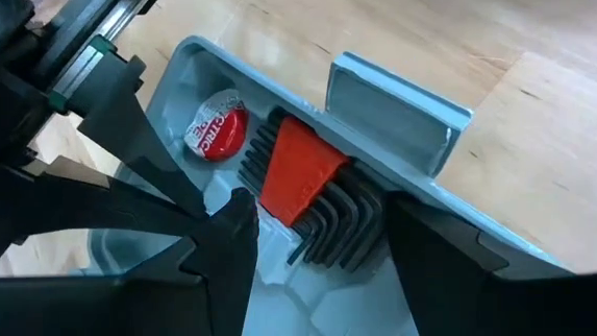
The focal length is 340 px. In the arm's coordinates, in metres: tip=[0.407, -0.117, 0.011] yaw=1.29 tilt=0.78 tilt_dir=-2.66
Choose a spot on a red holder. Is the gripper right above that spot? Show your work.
Red holder: pixel (298, 173)
Where the gripper would land: (337, 207)
Gap right in the image ≈ -0.014 m
Gap up in the image ≈ 0.012 m
Image right, in the arm's axes = (cos(yaw), sin(yaw)) = (cos(1.29), sin(1.29)) = (0.277, 0.961)
Image up, in the arm's axes = (-sin(yaw), cos(yaw)) = (-0.961, 0.277)
Move = gap right × image right + gap up × image up = -0.014 × (0.277, 0.961) + 0.012 × (-0.961, 0.277) = (-0.015, -0.010) m
New position = tip + move = (0.407, -0.117) + (-0.015, -0.010) = (0.392, -0.127) m
Distance to move = √((-0.015)² + (-0.010)²) = 0.018 m
Lined up (within 0.02 m)? 0.018 < 0.02, so yes
